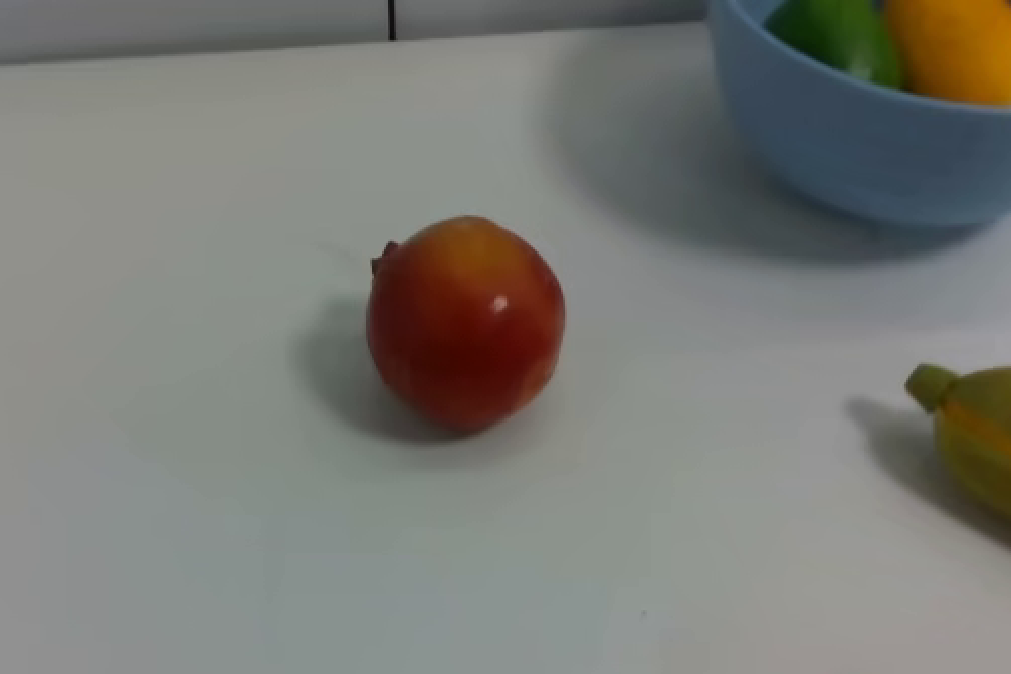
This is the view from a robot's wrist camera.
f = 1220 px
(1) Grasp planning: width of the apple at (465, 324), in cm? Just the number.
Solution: 7.3
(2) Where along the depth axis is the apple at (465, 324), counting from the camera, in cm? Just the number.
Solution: 42.5
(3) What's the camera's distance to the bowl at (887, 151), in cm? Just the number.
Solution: 45.8
